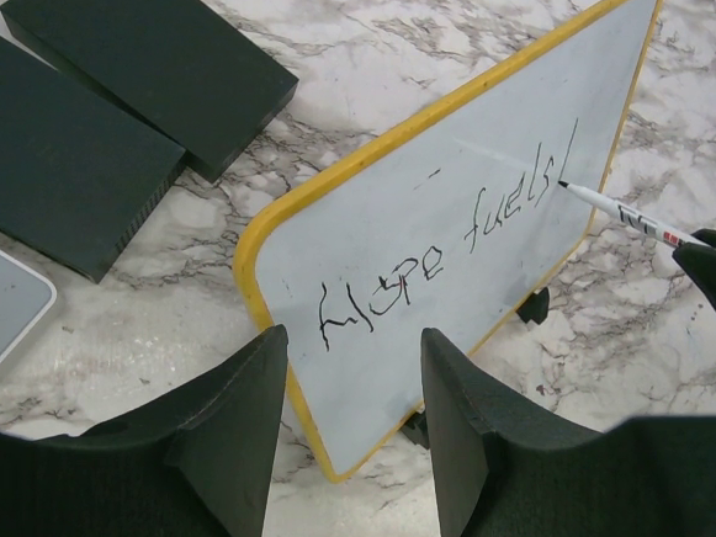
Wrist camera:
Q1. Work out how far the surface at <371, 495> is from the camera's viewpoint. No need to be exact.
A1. about 319 mm

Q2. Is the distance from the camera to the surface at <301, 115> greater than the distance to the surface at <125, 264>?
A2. yes

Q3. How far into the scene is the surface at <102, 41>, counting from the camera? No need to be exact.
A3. about 317 mm

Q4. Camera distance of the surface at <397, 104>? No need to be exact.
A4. about 412 mm

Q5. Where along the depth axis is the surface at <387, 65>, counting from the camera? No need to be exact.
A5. about 419 mm

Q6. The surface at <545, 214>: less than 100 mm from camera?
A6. no

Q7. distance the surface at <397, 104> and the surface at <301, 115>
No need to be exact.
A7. about 87 mm

